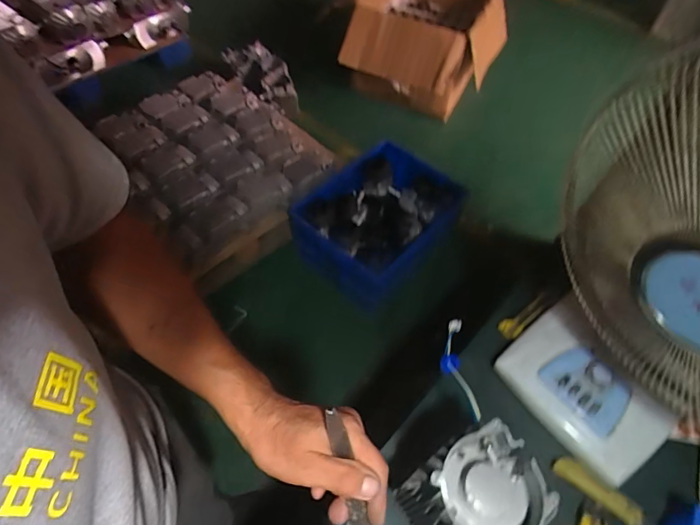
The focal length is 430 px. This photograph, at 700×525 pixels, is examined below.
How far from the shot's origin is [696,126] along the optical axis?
36.1 centimetres

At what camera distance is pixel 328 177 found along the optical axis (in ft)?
5.35

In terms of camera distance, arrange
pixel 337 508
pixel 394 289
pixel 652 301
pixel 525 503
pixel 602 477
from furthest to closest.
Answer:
1. pixel 394 289
2. pixel 602 477
3. pixel 525 503
4. pixel 652 301
5. pixel 337 508

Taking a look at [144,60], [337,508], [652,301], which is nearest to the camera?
[337,508]

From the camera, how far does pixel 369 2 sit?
2.25 m

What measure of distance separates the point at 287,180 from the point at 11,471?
1.48 meters

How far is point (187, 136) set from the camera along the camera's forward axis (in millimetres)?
1731

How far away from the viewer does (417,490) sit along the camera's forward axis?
508 millimetres

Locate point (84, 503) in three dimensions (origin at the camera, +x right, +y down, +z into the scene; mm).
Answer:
(-138, 124, 222)

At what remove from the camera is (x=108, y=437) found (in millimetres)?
247

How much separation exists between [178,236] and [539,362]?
48.13 inches

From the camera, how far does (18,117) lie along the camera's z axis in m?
0.22

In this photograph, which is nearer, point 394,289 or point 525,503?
point 525,503

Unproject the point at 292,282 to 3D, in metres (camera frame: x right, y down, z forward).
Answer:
(-0.209, 0.071, 1.557)

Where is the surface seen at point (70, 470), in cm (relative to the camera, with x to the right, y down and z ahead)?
(-13.7, 10.2, 21.0)

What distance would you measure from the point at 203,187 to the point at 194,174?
0.08 meters

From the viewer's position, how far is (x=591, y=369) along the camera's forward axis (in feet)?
2.22

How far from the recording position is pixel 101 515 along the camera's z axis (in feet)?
0.84

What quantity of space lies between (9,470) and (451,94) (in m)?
2.31

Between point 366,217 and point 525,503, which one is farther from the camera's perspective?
point 366,217

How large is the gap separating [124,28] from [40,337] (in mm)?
2390

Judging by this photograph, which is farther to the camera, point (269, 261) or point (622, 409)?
point (269, 261)

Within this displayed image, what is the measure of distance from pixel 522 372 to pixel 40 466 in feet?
2.17
